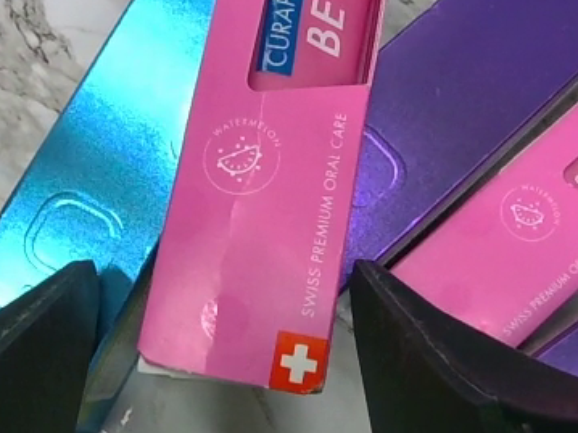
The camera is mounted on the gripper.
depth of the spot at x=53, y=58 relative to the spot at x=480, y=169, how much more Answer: about 0.050 metres
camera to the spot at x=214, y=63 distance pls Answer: about 0.128 metres
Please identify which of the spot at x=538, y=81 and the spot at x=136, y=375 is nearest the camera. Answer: the spot at x=538, y=81
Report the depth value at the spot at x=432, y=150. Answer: about 0.162 metres
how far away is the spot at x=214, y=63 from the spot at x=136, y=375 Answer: about 0.108 metres
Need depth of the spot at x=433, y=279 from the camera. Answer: about 0.169 metres
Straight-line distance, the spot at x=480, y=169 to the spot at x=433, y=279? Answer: about 0.031 metres
